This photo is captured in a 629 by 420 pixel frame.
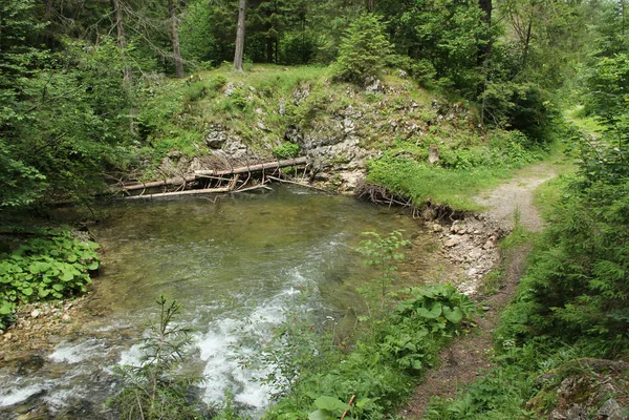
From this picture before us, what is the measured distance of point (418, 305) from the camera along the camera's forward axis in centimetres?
622

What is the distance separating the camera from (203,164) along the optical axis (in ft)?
57.9

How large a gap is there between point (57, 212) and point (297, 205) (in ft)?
24.5

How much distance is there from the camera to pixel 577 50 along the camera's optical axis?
18.0 metres

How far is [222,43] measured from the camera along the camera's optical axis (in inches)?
997

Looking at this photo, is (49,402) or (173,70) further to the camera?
(173,70)

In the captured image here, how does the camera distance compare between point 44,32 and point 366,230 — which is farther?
point 44,32

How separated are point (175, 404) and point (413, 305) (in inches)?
144

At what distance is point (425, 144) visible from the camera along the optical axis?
1716cm

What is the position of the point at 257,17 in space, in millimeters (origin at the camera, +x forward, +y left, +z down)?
(23281, 3333, -11223)

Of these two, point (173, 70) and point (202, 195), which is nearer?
point (202, 195)

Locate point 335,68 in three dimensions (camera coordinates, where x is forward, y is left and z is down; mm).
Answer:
(19281, -1038, -6813)

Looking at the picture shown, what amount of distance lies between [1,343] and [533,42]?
20974 millimetres

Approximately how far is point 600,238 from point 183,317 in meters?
6.52

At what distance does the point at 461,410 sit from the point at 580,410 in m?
1.24

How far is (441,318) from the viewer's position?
5.93 m

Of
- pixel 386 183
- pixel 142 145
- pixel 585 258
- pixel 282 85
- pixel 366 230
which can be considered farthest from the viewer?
pixel 282 85

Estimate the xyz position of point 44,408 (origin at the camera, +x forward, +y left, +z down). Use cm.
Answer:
(513, 347, 256)

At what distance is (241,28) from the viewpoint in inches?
869

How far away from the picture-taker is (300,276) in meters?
9.08

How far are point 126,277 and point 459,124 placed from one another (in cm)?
1527

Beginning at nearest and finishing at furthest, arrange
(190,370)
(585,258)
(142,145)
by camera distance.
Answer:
(585,258), (190,370), (142,145)

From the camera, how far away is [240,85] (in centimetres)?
2088
